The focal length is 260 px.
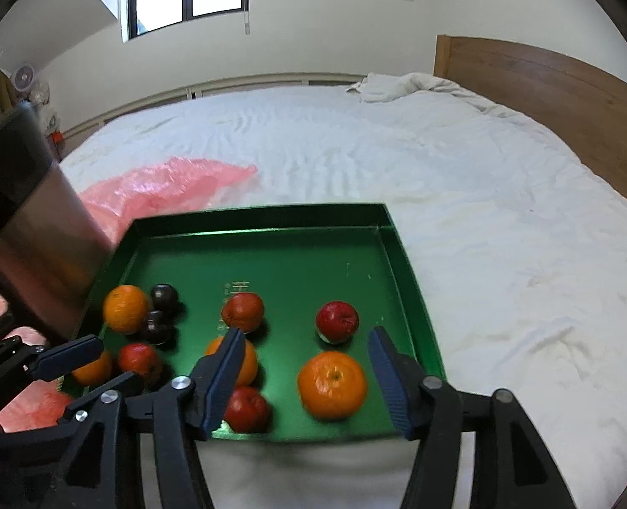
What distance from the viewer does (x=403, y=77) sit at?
82.4 cm

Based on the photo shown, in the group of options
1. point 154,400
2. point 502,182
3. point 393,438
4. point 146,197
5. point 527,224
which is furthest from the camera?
point 502,182

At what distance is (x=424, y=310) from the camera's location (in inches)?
6.98

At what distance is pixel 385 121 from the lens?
2.029 feet

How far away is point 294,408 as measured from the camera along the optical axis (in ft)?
0.50

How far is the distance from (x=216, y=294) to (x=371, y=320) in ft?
0.45

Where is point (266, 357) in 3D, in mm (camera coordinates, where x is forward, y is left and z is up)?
(179, 35, -76)

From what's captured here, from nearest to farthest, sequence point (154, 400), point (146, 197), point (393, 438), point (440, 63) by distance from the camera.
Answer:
1. point (154, 400)
2. point (393, 438)
3. point (146, 197)
4. point (440, 63)

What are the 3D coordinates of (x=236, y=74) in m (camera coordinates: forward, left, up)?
(1.390, 0.504, 1.223)

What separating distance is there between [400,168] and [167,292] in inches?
14.76

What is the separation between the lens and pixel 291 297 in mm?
220

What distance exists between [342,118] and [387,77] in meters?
0.57

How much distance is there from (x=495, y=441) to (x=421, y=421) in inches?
0.99

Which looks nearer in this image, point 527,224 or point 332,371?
point 332,371

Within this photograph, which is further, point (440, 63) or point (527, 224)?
point (440, 63)

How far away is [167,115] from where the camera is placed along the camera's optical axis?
81.5cm

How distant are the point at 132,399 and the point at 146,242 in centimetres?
25.8

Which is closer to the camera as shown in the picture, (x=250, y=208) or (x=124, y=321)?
(x=124, y=321)

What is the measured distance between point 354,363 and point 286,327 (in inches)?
2.83

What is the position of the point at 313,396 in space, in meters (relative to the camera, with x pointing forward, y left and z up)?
(0.134, -0.001, -0.082)

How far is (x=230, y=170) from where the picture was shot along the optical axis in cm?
33.7

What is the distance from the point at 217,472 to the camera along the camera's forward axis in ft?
0.37

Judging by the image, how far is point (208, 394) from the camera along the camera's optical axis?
0.225 ft
